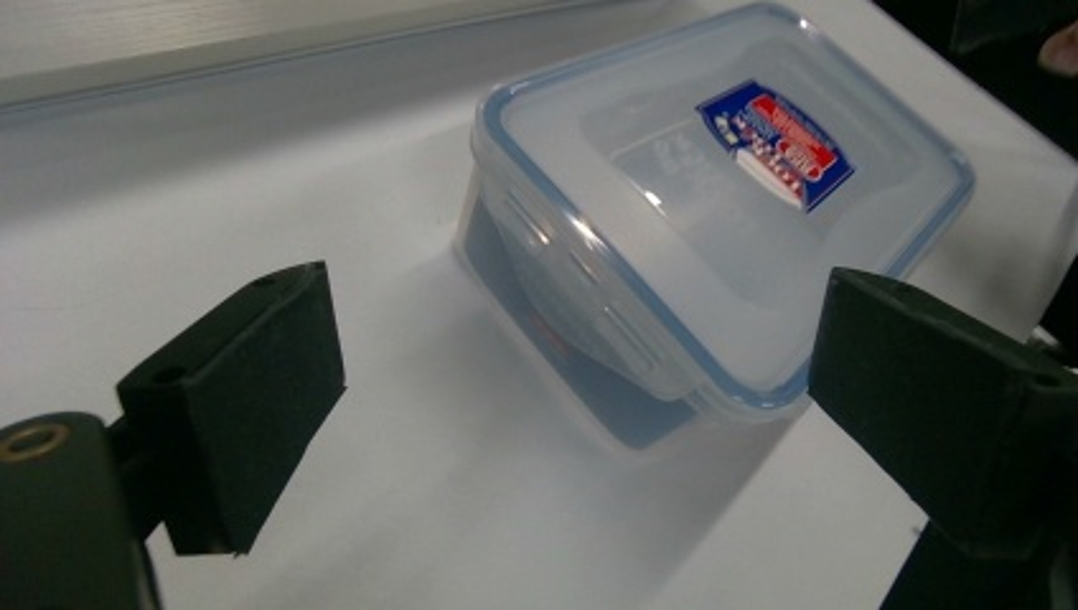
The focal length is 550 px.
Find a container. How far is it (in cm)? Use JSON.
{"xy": [705, 163], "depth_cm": 17.1}
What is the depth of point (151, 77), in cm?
20.2
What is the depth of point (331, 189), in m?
0.209
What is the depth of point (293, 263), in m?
0.188
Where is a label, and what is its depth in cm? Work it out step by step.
Location: (784, 148)
Edge pixels: (724, 91), (827, 194)
Size in the image = √((827 - 724)² + (194 - 91)²) = 146 px
Real size ≈ 5.0 cm
Distance = focal length × real size / size in the image = 550 × 5.0 / 146 = 18.8 cm
